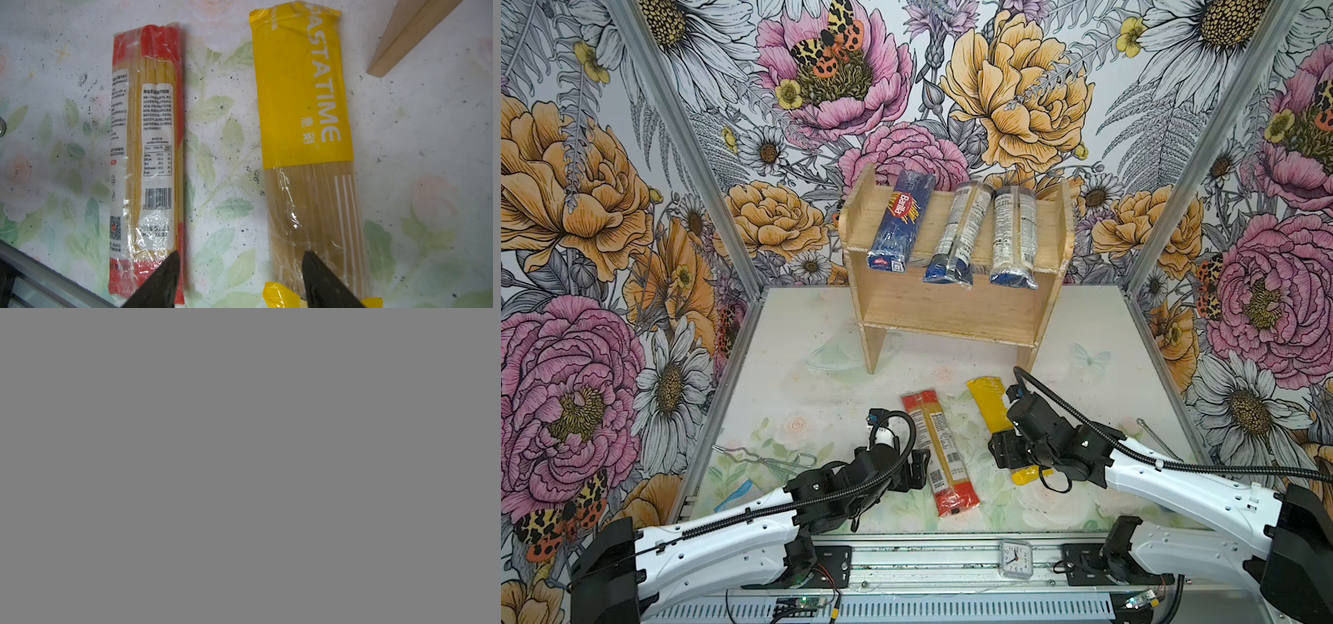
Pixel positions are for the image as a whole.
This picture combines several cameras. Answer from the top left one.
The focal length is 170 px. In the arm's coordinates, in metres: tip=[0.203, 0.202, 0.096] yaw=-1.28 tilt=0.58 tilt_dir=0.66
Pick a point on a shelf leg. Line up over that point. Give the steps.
Shelf leg: pixel (399, 40)
Where the gripper would land: (259, 221)
Gap right in the image ≈ 0.110 m
Gap up in the image ≈ 0.136 m
Image right, in the arm's axes = (cos(yaw), sin(yaw)) = (cos(-1.28), sin(-1.28)) = (0.287, -0.958)
Image up, in the arm's axes = (-sin(yaw), cos(yaw)) = (0.958, 0.287)
Move = gap right × image right + gap up × image up = 0.110 × (0.287, -0.958) + 0.136 × (0.958, 0.287) = (0.162, -0.066) m
New position = tip + move = (0.203, 0.202) + (0.162, -0.066) = (0.365, 0.136) m
Length of the move = √(0.162² + (-0.066)²) = 0.175 m
Already lined up (within 0.02 m)? 0.175 ≥ 0.02, so no
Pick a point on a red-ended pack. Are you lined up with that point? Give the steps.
Red-ended pack: pixel (149, 159)
Where the gripper would land: (259, 221)
Gap right in the image ≈ -0.110 m
Gap up in the image ≈ 0.060 m
Image right, in the arm's axes = (cos(yaw), sin(yaw)) = (cos(-1.28), sin(-1.28)) = (0.287, -0.958)
Image up, in the arm's axes = (-sin(yaw), cos(yaw)) = (0.958, 0.287)
Move = gap right × image right + gap up × image up = -0.110 × (0.287, -0.958) + 0.060 × (0.958, 0.287) = (0.026, 0.123) m
New position = tip + move = (0.203, 0.202) + (0.026, 0.123) = (0.229, 0.325) m
Length of the move = √(0.026² + 0.123²) = 0.126 m
Lined up (within 0.02 m)? 0.126 ≥ 0.02, so no
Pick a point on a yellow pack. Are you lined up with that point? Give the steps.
Yellow pack: pixel (301, 93)
Where the gripper would land: (259, 221)
Gap right in the image ≈ 0.041 m
Gap up in the image ≈ 0.111 m
Image right, in the arm's axes = (cos(yaw), sin(yaw)) = (cos(-1.28), sin(-1.28)) = (0.287, -0.958)
Image up, in the arm's axes = (-sin(yaw), cos(yaw)) = (0.958, 0.287)
Move = gap right × image right + gap up × image up = 0.041 × (0.287, -0.958) + 0.111 × (0.958, 0.287) = (0.118, -0.007) m
New position = tip + move = (0.203, 0.202) + (0.118, -0.007) = (0.321, 0.195) m
Length of the move = √(0.118² + (-0.007)²) = 0.118 m
Lined up (within 0.02 m)? 0.118 ≥ 0.02, so no
